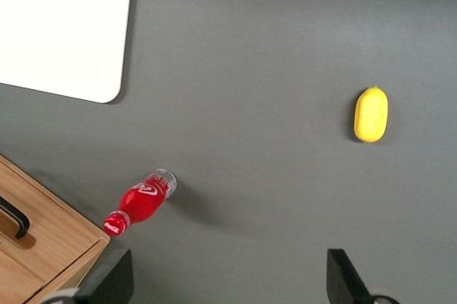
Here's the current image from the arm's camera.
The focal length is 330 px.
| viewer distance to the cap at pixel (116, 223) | 43 cm |
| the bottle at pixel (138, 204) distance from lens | 48 cm |
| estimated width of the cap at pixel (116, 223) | 3 cm |
